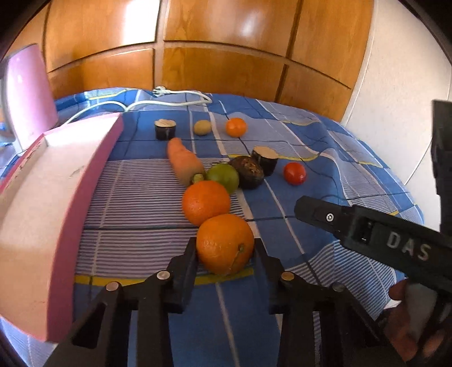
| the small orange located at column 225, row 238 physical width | 0.036 metres |
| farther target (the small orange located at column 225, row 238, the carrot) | The carrot |
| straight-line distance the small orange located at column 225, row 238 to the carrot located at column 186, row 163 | 0.094 metres |
